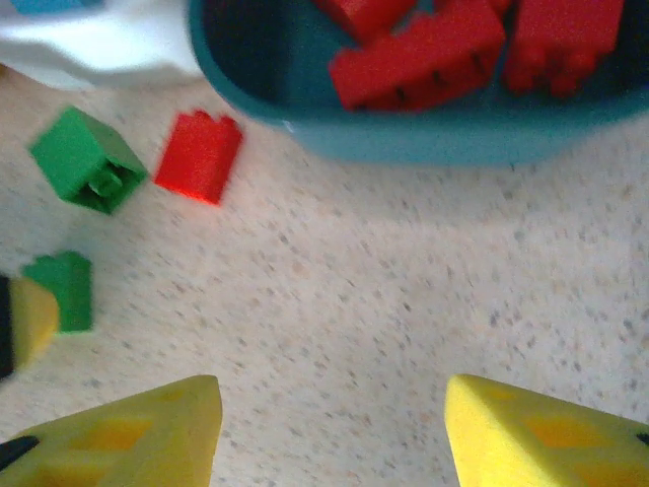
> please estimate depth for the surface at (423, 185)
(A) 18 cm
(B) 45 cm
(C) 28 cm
A
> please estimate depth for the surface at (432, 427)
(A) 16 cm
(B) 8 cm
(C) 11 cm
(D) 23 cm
A
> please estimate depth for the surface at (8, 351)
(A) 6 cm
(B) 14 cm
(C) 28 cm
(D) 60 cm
B
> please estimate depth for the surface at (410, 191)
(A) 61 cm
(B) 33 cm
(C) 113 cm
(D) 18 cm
D
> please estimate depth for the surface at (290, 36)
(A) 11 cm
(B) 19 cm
B
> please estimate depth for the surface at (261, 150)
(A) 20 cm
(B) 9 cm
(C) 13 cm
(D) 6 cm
A
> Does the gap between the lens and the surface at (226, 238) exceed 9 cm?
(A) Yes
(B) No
A
